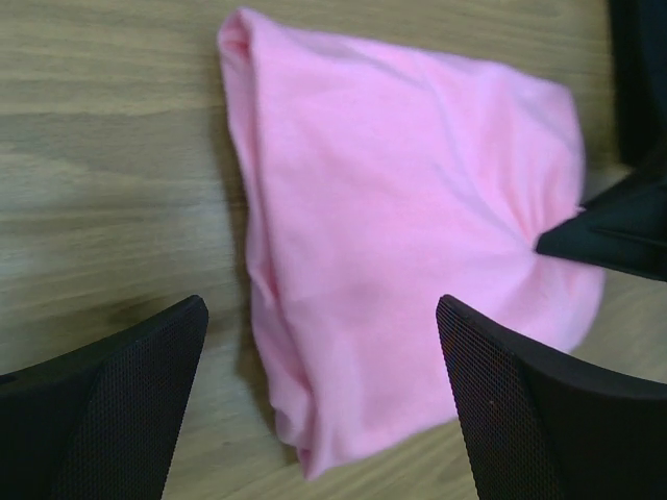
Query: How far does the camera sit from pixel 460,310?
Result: 12.5 cm
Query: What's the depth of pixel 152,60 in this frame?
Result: 16.5 cm
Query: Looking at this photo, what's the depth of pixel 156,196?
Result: 16.8 cm
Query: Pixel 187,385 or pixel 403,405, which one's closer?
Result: pixel 187,385
